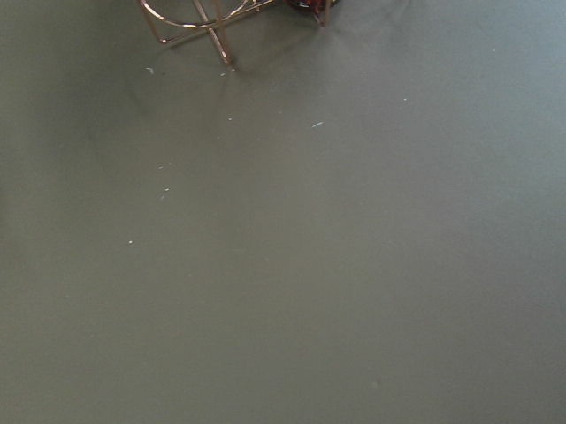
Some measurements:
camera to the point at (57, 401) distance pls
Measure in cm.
Roughly 29.1 centimetres.
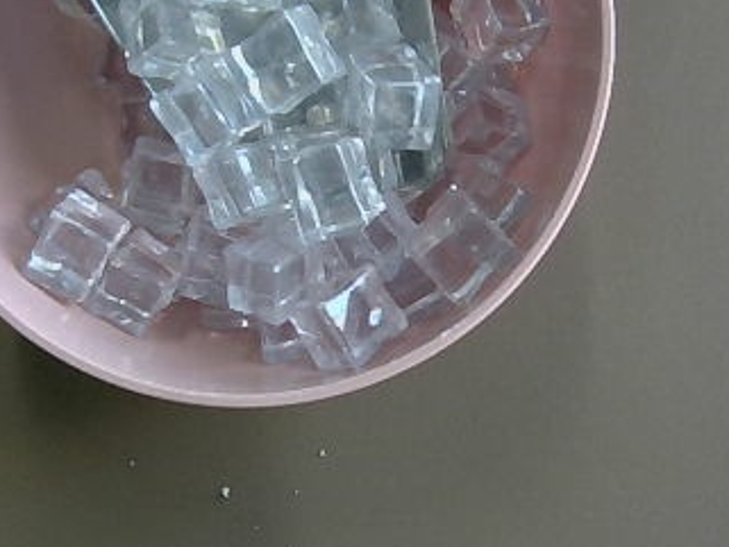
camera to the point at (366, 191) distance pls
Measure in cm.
Roughly 29.6 centimetres.
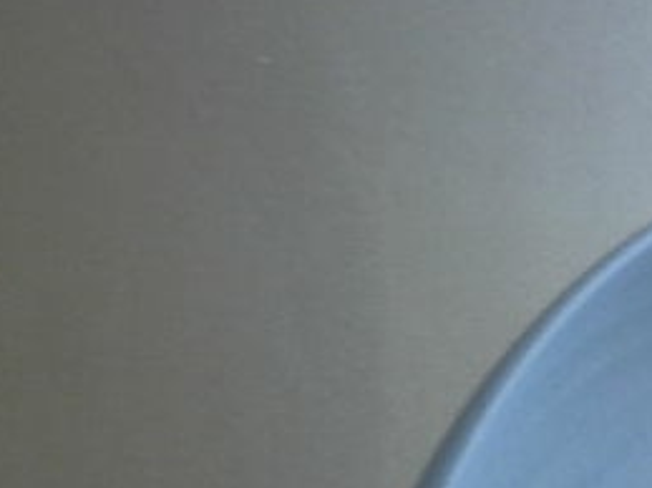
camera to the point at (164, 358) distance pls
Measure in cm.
Roughly 29.6 centimetres.
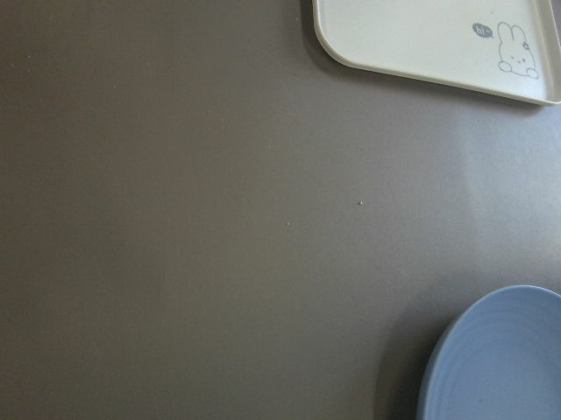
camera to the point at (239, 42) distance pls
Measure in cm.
Roughly 31.4 centimetres.
